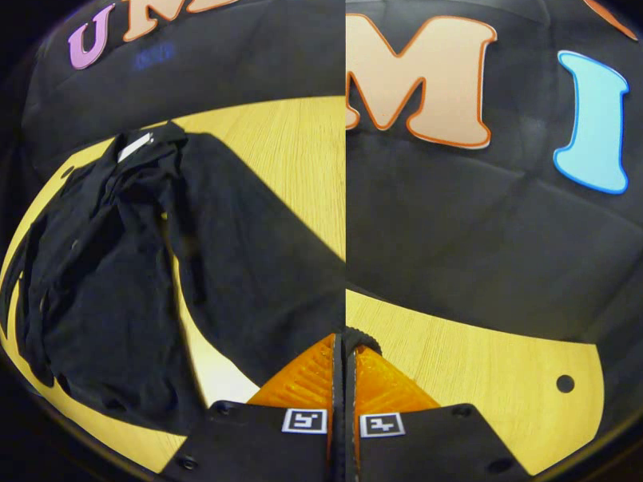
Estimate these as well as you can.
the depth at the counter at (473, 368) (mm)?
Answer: 308 mm
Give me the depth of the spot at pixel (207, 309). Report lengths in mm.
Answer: 168 mm
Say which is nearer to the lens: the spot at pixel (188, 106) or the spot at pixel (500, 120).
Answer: The spot at pixel (500, 120)
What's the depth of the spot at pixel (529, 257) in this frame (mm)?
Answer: 357 mm
